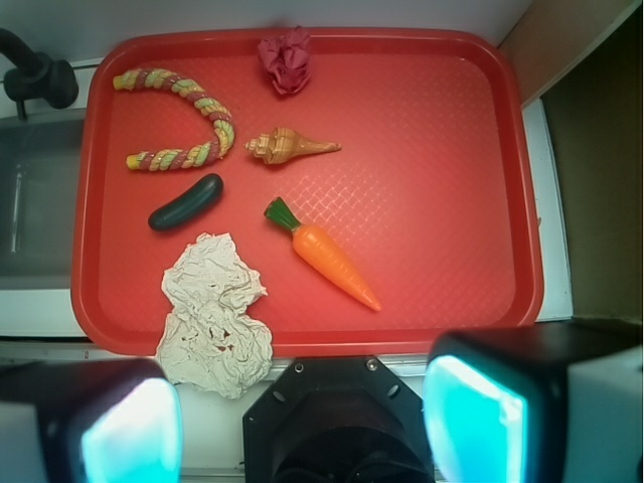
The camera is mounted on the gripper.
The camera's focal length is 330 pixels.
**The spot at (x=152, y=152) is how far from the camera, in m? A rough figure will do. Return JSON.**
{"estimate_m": 0.29}

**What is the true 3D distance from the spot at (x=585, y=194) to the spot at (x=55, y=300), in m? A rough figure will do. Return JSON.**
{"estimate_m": 0.48}

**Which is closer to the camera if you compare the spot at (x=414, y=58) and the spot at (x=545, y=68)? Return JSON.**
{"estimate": "spot at (x=545, y=68)"}

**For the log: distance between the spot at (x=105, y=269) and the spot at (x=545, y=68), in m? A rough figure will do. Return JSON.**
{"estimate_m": 0.42}

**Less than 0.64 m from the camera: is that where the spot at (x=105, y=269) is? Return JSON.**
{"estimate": true}

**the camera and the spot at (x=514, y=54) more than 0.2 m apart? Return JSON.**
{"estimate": true}

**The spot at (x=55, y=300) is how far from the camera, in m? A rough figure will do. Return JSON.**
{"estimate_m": 0.28}

